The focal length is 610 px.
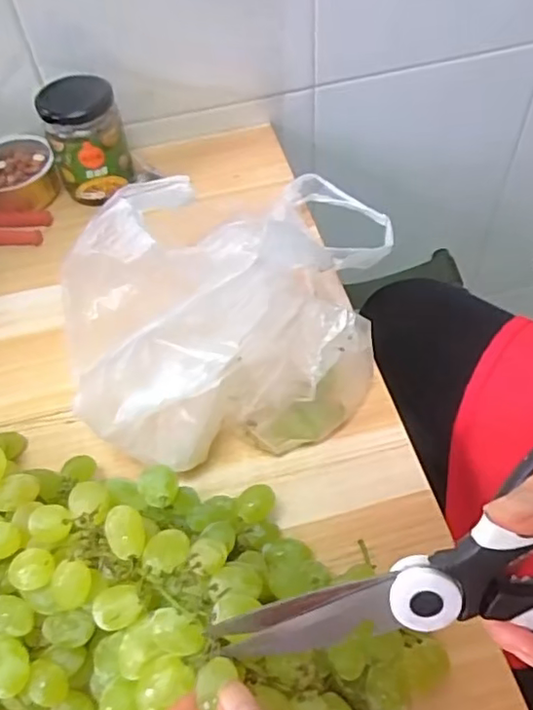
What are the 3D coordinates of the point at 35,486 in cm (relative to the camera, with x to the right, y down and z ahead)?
(-12.5, 7.1, 32.6)

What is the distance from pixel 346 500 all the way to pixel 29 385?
250 millimetres

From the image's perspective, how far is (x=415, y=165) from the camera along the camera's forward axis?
0.726m

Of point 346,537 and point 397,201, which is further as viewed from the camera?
point 397,201

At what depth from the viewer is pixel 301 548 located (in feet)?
1.128

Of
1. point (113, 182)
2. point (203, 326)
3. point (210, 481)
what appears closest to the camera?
point (203, 326)

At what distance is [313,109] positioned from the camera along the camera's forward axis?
0.640 m

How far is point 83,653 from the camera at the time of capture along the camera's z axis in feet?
0.977

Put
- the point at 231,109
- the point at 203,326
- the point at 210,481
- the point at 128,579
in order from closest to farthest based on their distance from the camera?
the point at 128,579 < the point at 203,326 < the point at 210,481 < the point at 231,109

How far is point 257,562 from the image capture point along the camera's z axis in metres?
0.307

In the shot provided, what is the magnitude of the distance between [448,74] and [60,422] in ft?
1.697

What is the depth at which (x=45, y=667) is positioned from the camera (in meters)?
0.282

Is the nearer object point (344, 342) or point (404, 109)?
point (344, 342)

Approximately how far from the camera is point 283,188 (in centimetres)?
57.0

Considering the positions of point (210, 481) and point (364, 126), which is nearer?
point (210, 481)

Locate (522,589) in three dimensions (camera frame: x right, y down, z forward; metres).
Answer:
(0.089, 0.082, 0.210)

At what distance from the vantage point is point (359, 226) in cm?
56.8

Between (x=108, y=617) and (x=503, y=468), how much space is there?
270 millimetres

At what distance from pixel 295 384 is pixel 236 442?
0.213 ft

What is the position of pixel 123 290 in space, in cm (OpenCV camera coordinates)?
(-8.4, -3.7, 35.8)

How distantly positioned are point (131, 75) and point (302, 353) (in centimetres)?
33.9

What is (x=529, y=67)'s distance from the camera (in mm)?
667

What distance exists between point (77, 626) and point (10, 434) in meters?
0.168
